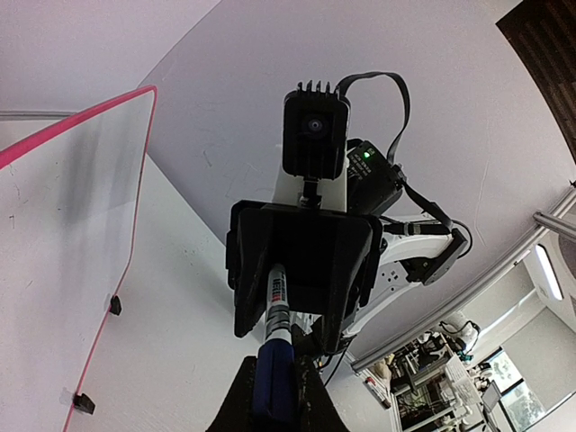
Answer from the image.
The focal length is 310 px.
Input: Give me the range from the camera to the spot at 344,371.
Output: 31.1 in
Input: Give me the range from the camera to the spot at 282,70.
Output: 27.8 in
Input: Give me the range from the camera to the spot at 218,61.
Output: 28.5 in
